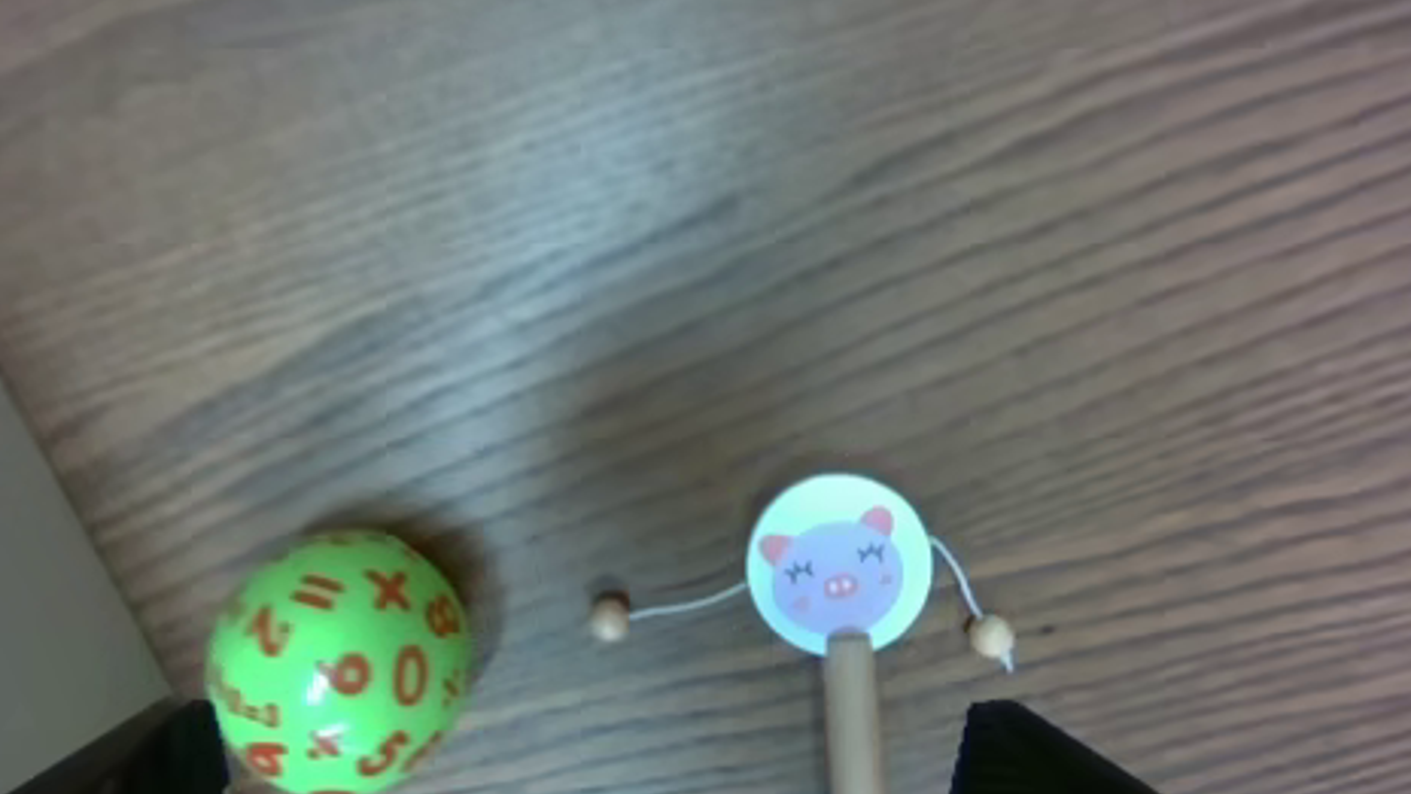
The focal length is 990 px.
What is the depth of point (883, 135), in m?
0.267
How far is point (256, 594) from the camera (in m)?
0.238
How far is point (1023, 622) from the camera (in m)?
0.278
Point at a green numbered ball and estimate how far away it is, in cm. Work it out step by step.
Position in the image: (342, 643)
Endpoints: (243, 763), (436, 569)
Apparent size = √((436 - 243)² + (763 - 569)²) = 274 px
Real size ≈ 6.3 cm
Distance from the camera = focal length × real size / apparent size = 990 × 6.3 / 274 = 22.8 cm
